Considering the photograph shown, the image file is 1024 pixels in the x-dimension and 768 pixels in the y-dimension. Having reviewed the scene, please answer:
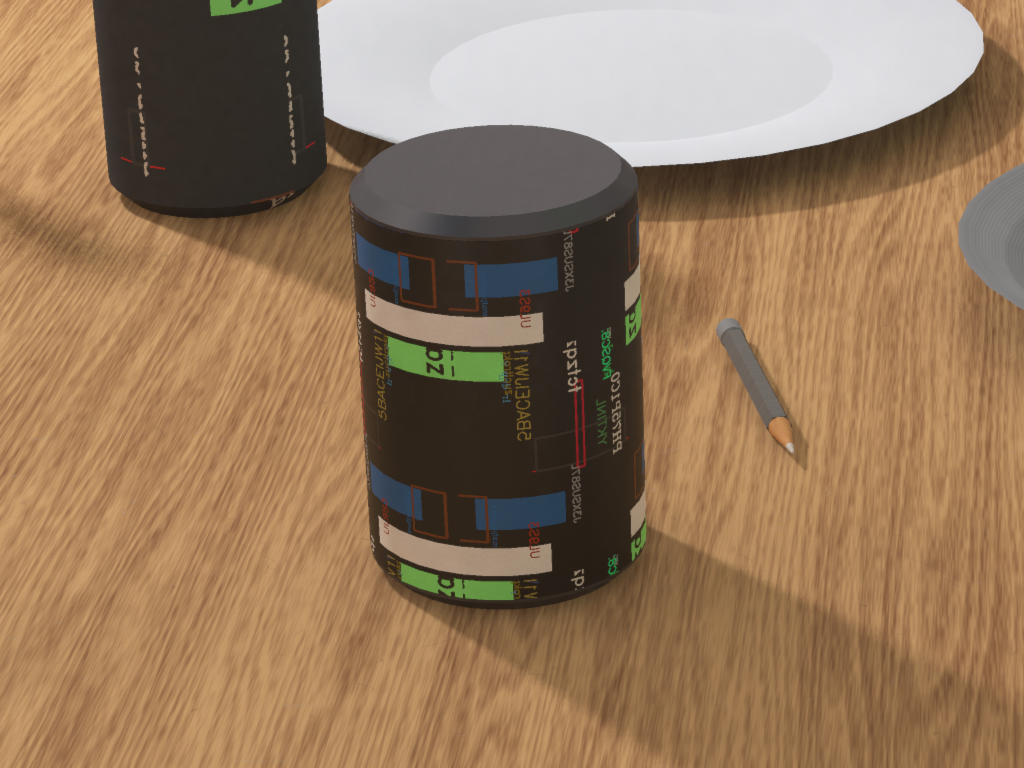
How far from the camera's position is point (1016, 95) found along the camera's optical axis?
1.239 metres

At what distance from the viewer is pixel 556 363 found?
86.6cm

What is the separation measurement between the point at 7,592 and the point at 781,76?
1.461 feet

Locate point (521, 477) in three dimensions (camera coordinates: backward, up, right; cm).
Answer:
(-87.6, -2.4, 0.2)

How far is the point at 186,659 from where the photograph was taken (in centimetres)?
87.8

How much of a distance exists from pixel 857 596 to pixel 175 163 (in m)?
0.347

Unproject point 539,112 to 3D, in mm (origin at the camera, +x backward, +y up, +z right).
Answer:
(-1230, 97, 10)

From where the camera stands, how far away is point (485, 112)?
1.232 meters

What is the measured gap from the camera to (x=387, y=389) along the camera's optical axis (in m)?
0.880

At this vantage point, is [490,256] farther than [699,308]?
No

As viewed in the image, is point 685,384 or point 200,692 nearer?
point 200,692

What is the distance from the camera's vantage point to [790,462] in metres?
0.970

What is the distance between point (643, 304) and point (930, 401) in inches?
4.47

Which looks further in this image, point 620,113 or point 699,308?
point 620,113

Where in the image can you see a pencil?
(755, 382)

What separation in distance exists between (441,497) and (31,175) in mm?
369

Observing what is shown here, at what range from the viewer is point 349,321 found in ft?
3.523

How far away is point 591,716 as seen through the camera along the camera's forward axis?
2.767 feet
